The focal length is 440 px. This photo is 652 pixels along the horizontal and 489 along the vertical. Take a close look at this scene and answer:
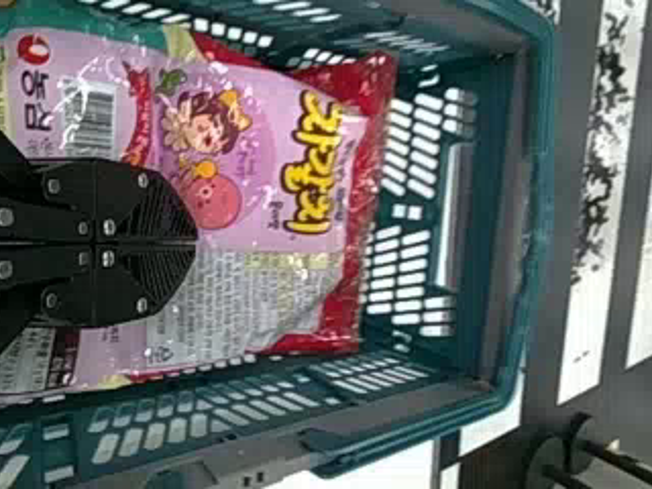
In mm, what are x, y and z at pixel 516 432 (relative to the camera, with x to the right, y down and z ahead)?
(875, 866, 2002)

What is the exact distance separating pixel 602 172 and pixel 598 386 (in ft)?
3.92

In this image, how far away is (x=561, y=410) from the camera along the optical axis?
2.21 meters

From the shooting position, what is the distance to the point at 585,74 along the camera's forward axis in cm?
186.3

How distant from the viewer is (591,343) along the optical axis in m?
2.28

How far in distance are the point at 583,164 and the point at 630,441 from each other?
2.00 metres

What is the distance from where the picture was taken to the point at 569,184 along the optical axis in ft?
6.31

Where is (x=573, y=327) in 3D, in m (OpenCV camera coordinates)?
(1.220, 0.407, 2.143)

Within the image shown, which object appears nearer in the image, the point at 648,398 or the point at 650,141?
the point at 650,141

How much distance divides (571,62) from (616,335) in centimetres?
154.6

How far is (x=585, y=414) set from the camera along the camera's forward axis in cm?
236.8

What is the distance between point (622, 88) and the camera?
205.1cm

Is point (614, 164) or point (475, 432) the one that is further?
point (614, 164)

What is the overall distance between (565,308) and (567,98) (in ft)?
3.14

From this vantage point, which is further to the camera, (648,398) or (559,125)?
(648,398)

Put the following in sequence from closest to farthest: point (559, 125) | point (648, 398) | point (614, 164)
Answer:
point (559, 125) → point (614, 164) → point (648, 398)

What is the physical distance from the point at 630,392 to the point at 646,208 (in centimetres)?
114.7

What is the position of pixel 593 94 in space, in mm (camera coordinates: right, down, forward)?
(1190, -666, 1920)

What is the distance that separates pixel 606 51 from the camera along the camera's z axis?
1921 millimetres

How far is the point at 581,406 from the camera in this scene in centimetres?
232.5

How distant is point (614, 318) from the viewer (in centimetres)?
237.7

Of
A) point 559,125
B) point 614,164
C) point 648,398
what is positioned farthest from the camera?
point 648,398

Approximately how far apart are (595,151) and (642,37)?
64.3 centimetres
